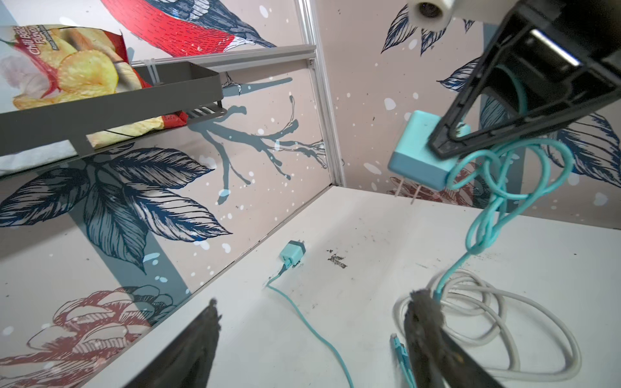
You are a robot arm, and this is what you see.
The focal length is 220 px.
Give the small teal plug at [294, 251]'s location relative to the fingertip point as (x, y, z) in cm; axes follow the camera with x right, y down, z forward.
(-3.2, 7.7, 38.8)
Where does the teal adapter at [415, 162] lie, in cm, relative to the point between the gripper's closed fingertips? Use camera axes x right, y down, z forward.
(7.7, -6.9, 6.2)
